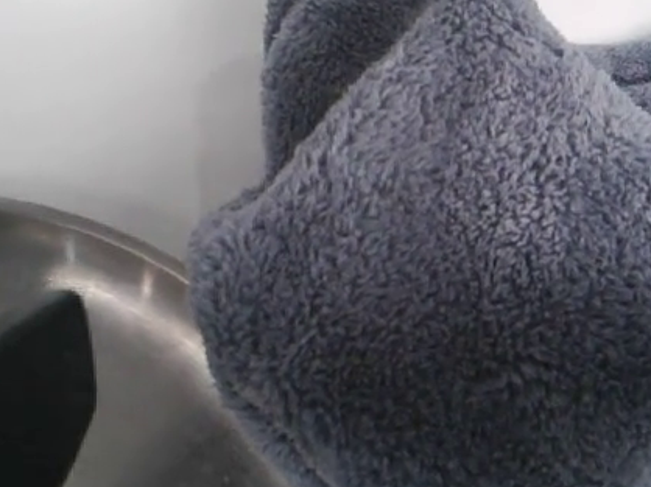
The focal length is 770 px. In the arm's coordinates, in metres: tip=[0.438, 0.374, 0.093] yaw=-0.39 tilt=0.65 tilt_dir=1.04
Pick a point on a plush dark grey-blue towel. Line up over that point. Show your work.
Plush dark grey-blue towel: at (491, 254)
Where the gripper would land: (393, 389)
Gap right in the picture: about 0.016 m
Gap up in the picture: about 0.024 m
Picture right, in the arm's axes = (cos(yaw), sin(yaw)) = (cos(-0.39), sin(-0.39)) = (0.925, -0.380)
Picture up, in the arm's axes = (-sin(yaw), cos(yaw)) = (0.380, 0.925)
Move = gap right * picture right + gap up * picture up = 0.016 * (0.925, -0.380) + 0.024 * (0.380, 0.925) = (0.024, 0.016) m
New position = tip + move = (0.438, 0.374) + (0.024, 0.016) = (0.462, 0.390) m
Length of the move = sqrt(0.024^2 + 0.016^2) = 0.029 m
Lined up before the move (within 0.02 m)? 0.029 >= 0.02, so no
